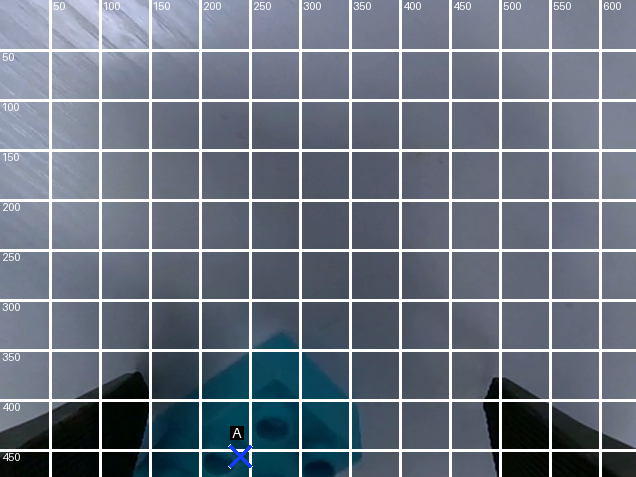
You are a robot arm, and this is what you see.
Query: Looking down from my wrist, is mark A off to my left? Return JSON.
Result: {"answer": true}
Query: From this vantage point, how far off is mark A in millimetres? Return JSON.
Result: {"answer_mm": 128}
